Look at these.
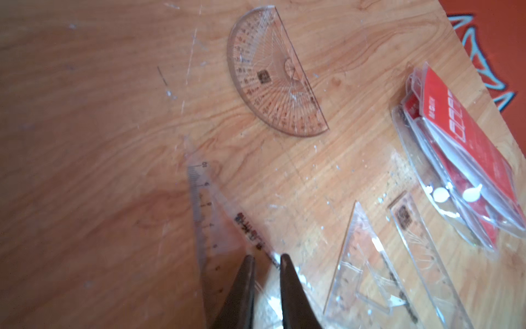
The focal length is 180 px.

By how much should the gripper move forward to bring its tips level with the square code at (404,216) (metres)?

0.052m

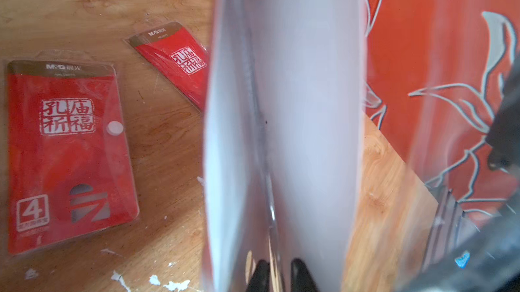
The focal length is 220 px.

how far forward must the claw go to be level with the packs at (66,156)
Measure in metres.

0.101m

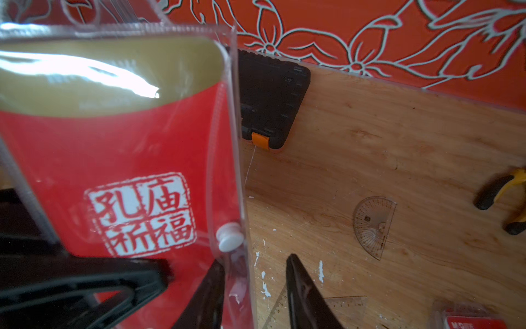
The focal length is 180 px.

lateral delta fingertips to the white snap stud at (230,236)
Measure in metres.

0.013m left

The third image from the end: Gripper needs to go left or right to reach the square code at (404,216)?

Right

